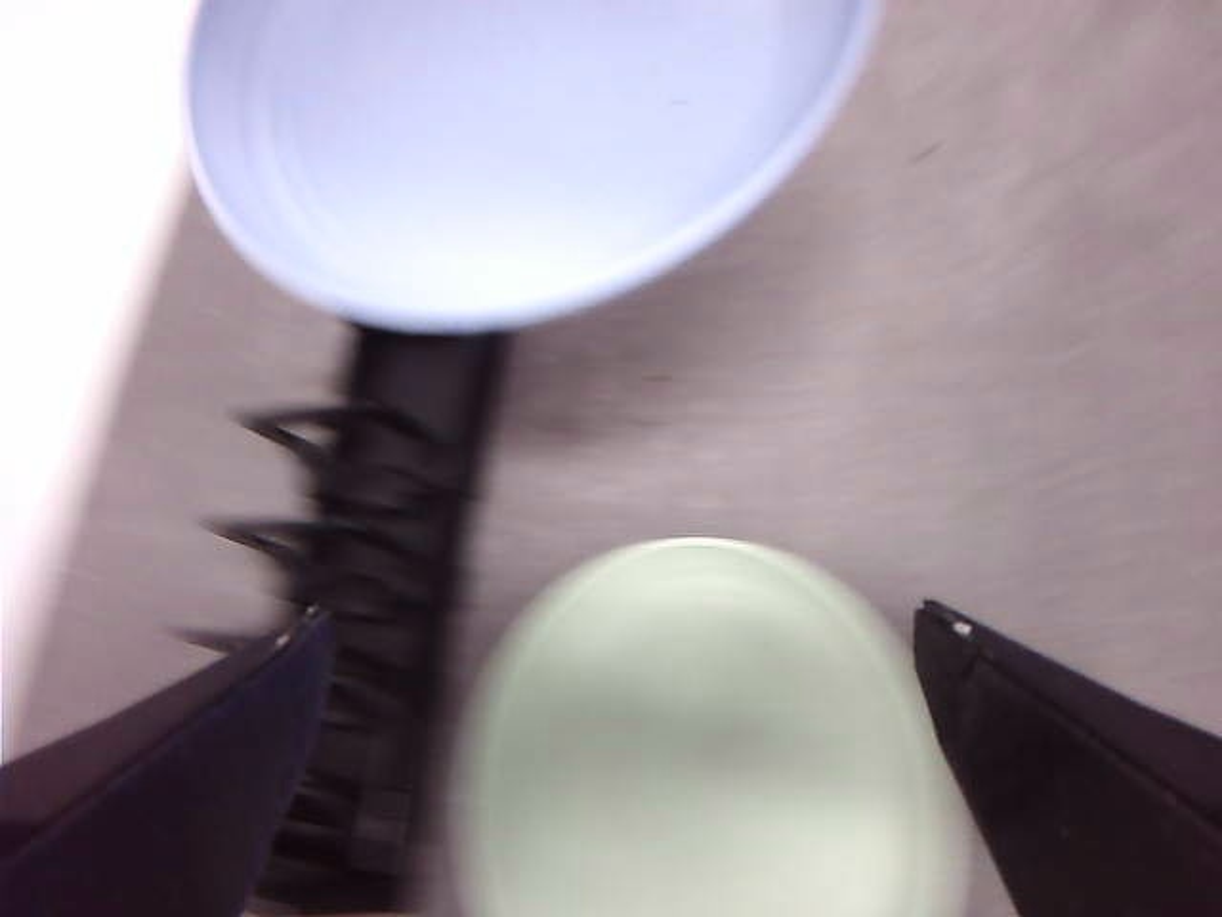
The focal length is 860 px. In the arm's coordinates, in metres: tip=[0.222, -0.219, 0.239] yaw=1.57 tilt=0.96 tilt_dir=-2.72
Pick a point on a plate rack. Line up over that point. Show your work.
Plate rack: at (384, 633)
Going straight down, the gripper lands at: (959, 796)
Offset right in the picture ≈ -0.260 m
Offset up in the picture ≈ 0.092 m
Picture right, in the arm's axes = (cos(yaw), sin(yaw)) = (cos(1.57), sin(1.57)) = (0.001, 1.000)
Picture up, in the arm's axes = (-sin(yaw), cos(yaw)) = (-1.000, 0.001)
Move = offset right × picture right + offset up × picture up = -0.260 × (0.001, 1.000) + 0.092 × (-1.000, 0.001) = (-0.092, -0.260) m
Goal = tip + move = (0.222, -0.219) + (-0.092, -0.260) = (0.130, -0.479) m
Length of the move = √((-0.092)² + (-0.260)²) = 0.276 m
Lined up before the move (within 0.02 m)? 0.276 ≥ 0.02, so no
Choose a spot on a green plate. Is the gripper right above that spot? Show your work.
Green plate: at (707, 734)
Going straight down, the gripper lands at: (959, 796)
Offset right in the picture ≈ -0.093 m
Offset up in the picture ≈ 0.029 m
Picture right, in the arm's axes = (cos(yaw), sin(yaw)) = (cos(1.57), sin(1.57)) = (0.001, 1.000)
Picture up, in the arm's axes = (-sin(yaw), cos(yaw)) = (-1.000, 0.001)
Move = offset right × picture right + offset up × picture up = -0.093 × (0.001, 1.000) + 0.029 × (-1.000, 0.001) = (-0.029, -0.093) m
Goal = tip + move = (0.222, -0.219) + (-0.029, -0.093) = (0.193, -0.312) m
Length of the move = √((-0.029)² + (-0.093)²) = 0.097 m
Lined up (within 0.02 m)? 0.097 ≥ 0.02, so no
